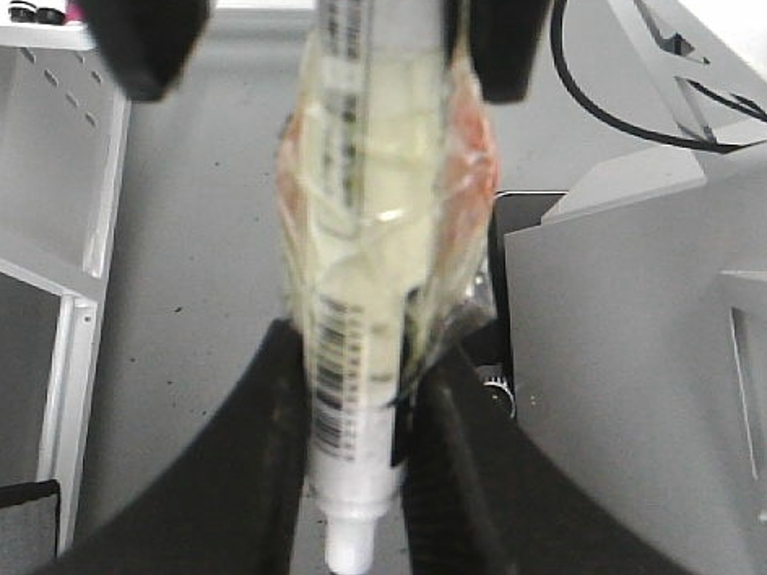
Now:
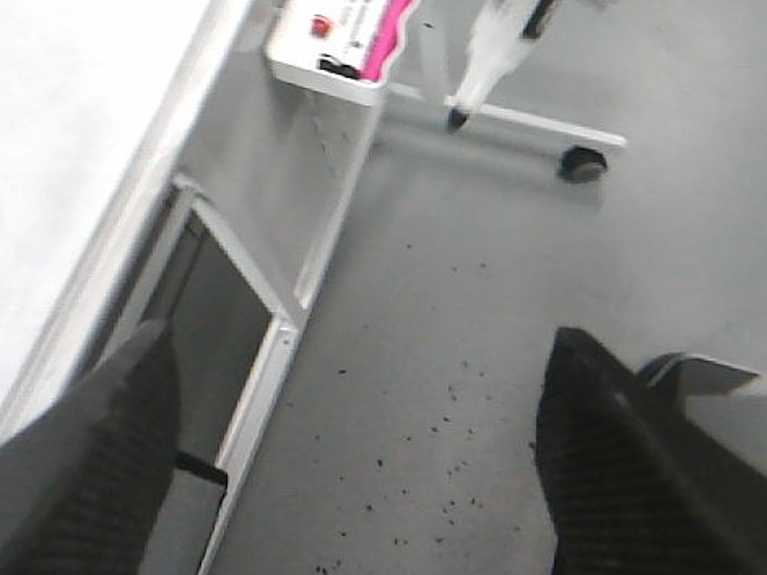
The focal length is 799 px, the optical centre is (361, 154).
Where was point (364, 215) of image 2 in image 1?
[161, 143]
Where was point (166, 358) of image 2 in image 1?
on the gripper
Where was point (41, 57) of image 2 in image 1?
out of view
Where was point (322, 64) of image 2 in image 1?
[15, 13]
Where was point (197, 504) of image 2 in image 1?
[21, 530]
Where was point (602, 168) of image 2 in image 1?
hidden
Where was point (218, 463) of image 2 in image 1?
[42, 470]
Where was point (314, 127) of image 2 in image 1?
[51, 81]
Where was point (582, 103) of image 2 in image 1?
out of view
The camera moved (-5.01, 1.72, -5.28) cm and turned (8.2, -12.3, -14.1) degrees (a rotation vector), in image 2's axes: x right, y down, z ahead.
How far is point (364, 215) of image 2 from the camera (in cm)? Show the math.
Same point in image 1: (161, 143)
Lens distortion: small
Without the rotation = (161, 143) rotated by (-8.2, 12.3, 14.1) degrees = (329, 229)
Shift in x = 329 − 364 = -35 px
Pixels from centre = 329 − 361 = -32 px
Depth = (focal length × move right − pixels from centre × move ahead) / shift = (799 × (-5.01) − (-32) × (-5.28)) / (-35) = (-4002.99 − 168.96) / (-35) = -4171.95 / (-35) = 119.2 cm
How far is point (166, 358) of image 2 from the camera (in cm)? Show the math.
Same point in image 1: it moves with the camera, so can't triangulate
Estimated depth ≈ 10.3 cm
